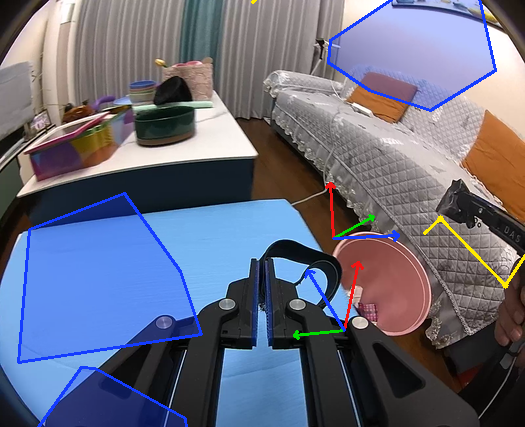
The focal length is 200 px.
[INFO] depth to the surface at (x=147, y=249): 28.2 centimetres
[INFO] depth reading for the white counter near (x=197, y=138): 39.4 centimetres
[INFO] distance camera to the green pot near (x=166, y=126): 33.4 centimetres
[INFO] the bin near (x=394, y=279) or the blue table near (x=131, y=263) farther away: the bin
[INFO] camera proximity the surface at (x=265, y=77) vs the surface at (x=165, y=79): the surface at (x=165, y=79)
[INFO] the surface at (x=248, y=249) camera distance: 31.3 centimetres
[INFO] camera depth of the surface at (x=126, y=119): 37.8 centimetres
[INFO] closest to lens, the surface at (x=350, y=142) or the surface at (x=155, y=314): the surface at (x=155, y=314)
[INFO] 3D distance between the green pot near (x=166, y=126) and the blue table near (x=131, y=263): 25.7 centimetres
